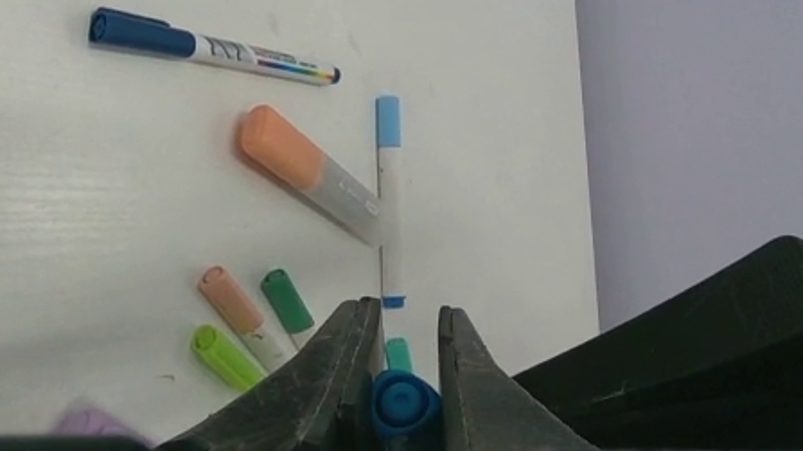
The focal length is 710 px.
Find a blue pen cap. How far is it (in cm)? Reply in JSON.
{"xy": [115, 27], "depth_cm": 24.4}
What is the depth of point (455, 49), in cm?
50.2
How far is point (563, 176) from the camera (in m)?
0.702
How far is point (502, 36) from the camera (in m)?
0.581
